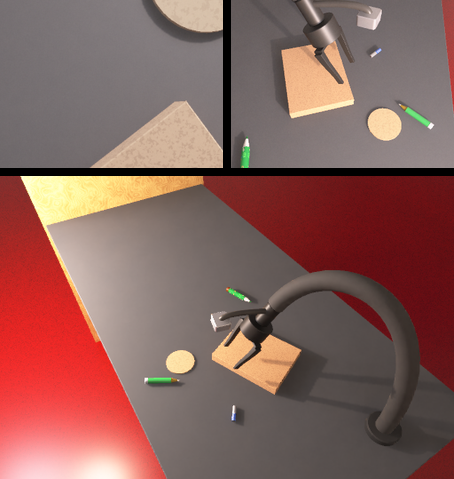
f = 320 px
1. From the camera, how far is the point at (x=123, y=139)? Use a full sentence.
Along the camera's viewing axis, the point at (x=123, y=139) is 22.7 cm out.
2. How far does the camera sit from the point at (x=1, y=156)? Use a full sentence.
From the viewpoint of this photo, the point at (x=1, y=156) is 21.9 cm away.
3. For this image, determine the depth of the point at (x=6, y=157). Use a full sentence.
The camera's distance to the point at (x=6, y=157) comes out to 22.0 cm.
4. Estimate depth: the point at (x=99, y=138). Use a full sentence.
The distance from the camera to the point at (x=99, y=138) is 22.6 cm.
5. Would you say the point at (x=24, y=127) lies more than 40 cm from where the camera is?
no
